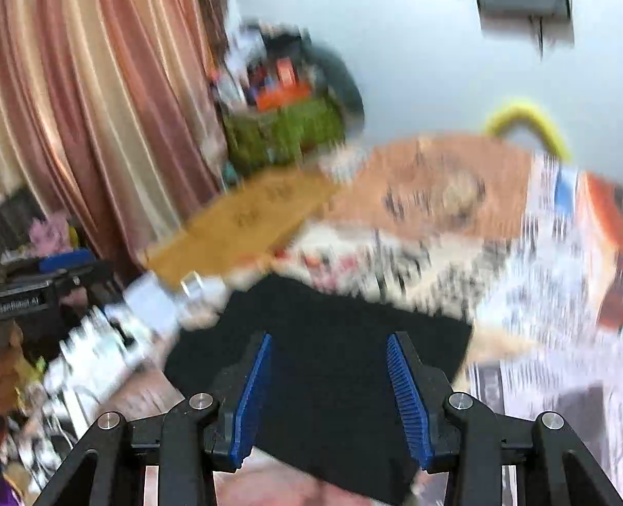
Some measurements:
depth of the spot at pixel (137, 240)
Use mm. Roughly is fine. 1477
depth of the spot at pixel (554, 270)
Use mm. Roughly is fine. 336
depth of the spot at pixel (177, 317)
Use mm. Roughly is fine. 556
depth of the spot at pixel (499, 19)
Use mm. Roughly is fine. 883
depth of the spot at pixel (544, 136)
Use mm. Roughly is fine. 1052
